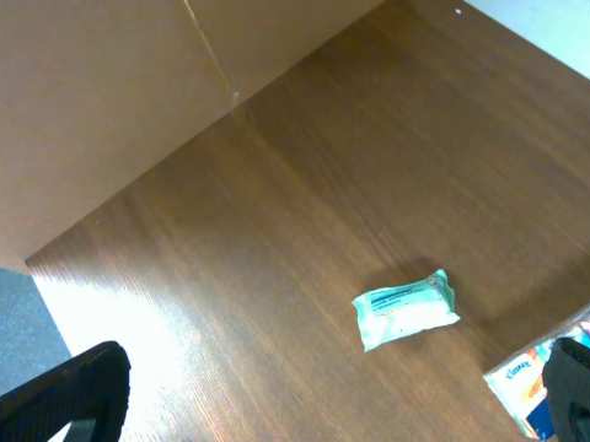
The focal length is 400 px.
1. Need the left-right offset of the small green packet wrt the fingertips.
5.6cm right
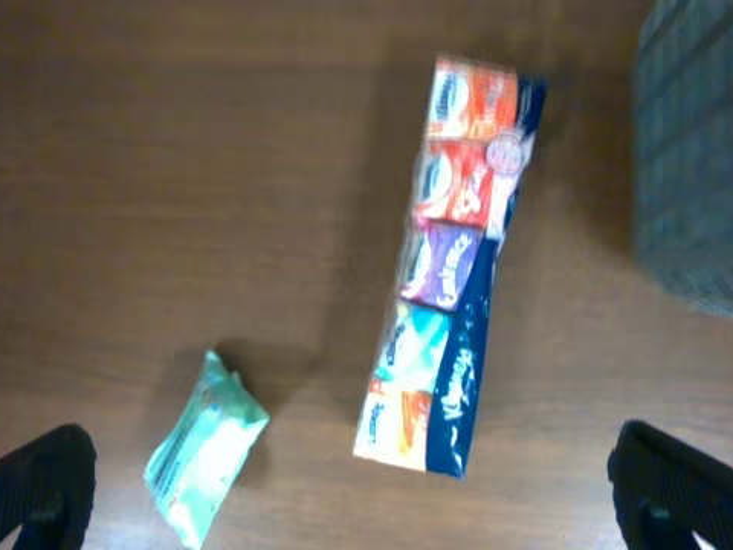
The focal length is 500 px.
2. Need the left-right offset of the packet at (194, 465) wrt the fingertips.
11.8cm left
